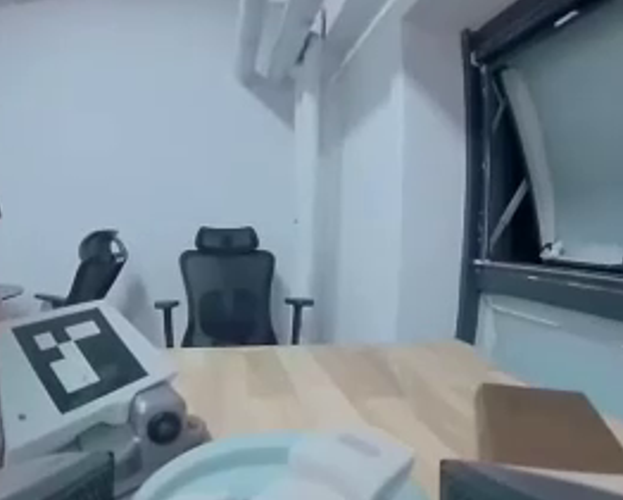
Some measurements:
**Question:** please estimate depth for the surface at (393, 13)
(Unit: m)
**Answer:** 1.26

**Question:** Along the viewing direction, how far away is the surface at (260, 94)? (Unit: m)
**Answer:** 2.17

**Question:** The surface at (514, 203) further away than the surface at (155, 277)? Answer yes or no.
**Answer:** No

**Question:** Which is at less depth: the surface at (507, 153) or the surface at (277, 220)?
**Answer:** surface at (507, 153)

**Question:** Tell me how far into the scene the surface at (262, 317) sits, measured from the camera. (Unit: m)
**Answer:** 1.88

